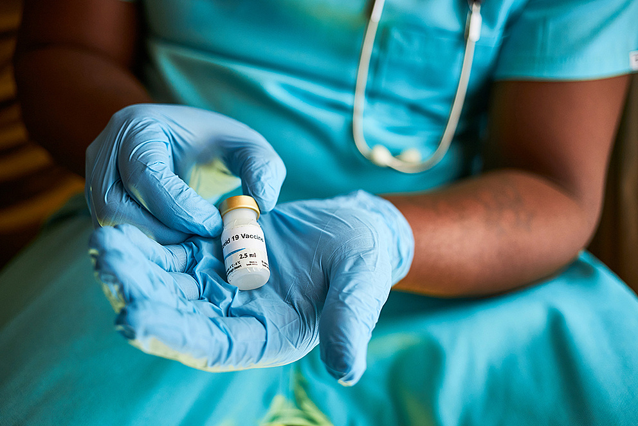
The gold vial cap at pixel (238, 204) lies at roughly 313 mm from the camera.
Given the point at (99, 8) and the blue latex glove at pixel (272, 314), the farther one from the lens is the point at (99, 8).
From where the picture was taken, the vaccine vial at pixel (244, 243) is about 296 mm away.
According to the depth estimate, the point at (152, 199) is 307 mm from the camera.
